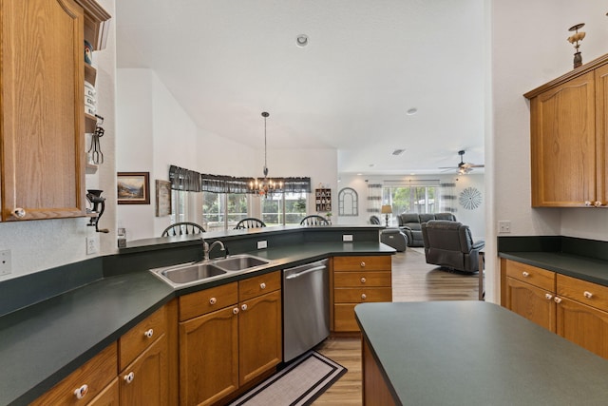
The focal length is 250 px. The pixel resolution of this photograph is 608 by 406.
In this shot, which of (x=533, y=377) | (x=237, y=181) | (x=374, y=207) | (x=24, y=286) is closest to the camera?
(x=533, y=377)

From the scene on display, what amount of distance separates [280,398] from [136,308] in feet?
4.06

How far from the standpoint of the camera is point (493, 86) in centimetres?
209

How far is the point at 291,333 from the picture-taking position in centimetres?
204

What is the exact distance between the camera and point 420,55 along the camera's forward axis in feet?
10.6

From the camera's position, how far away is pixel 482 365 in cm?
67

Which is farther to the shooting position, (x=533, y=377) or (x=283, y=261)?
(x=283, y=261)

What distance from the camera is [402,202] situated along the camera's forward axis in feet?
32.4

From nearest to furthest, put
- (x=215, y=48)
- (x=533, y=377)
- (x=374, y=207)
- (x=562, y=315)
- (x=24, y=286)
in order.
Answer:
(x=533, y=377), (x=24, y=286), (x=562, y=315), (x=215, y=48), (x=374, y=207)

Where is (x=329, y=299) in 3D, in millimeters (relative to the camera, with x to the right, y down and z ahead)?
(246, 947, 2410)

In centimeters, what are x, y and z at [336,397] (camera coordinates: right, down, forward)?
(23, 138, 175)

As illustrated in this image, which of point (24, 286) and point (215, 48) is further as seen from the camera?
point (215, 48)

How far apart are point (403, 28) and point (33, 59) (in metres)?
3.09

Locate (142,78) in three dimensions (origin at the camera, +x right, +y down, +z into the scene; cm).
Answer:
(-215, -166, 330)

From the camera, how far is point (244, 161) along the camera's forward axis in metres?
6.20

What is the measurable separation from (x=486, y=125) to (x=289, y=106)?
308cm

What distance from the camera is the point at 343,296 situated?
242cm

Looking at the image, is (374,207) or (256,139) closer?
(256,139)

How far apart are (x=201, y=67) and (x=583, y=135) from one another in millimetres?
3884

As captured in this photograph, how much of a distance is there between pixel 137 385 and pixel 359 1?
325 cm

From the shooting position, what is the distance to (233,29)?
267 centimetres

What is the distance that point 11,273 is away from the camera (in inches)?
42.5

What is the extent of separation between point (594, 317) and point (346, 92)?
3742 millimetres
